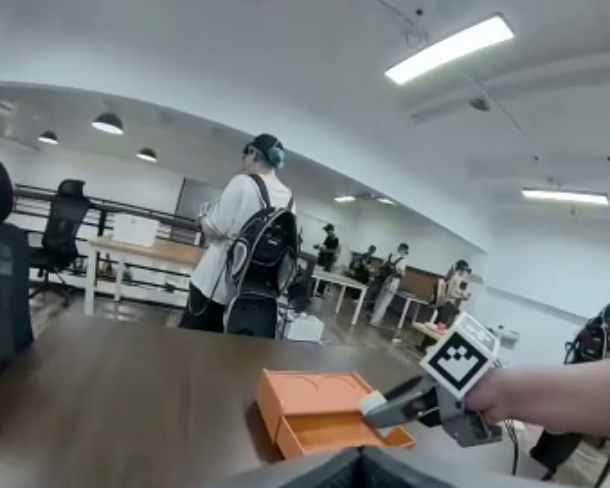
<question>depth of the box at (321,411)</question>
<answer>1.4 ft</answer>
<question>Please give distance of the point at (504,134) from the box at (321,411).</question>
<answer>13.4 ft</answer>
<question>Distance of the point at (403,67) from the lens?</question>
<answer>7.1 ft</answer>
<question>Looking at this photo, what's the depth of the point at (533,334)?</question>
<answer>11.3 ft</answer>
<question>How much distance separates the camera from the point at (139,308)?</question>
<answer>9.0 ft</answer>
<question>How far is the point at (108,220) from where the picture was taken?</question>
<answer>9.3 ft</answer>
<question>Work out how far the point at (252,135) is from the camera's viewpoint.</question>
<answer>10.6 ft</answer>
<question>Distance of the point at (501,179) from the lens?</question>
<answer>13.0 ft</answer>
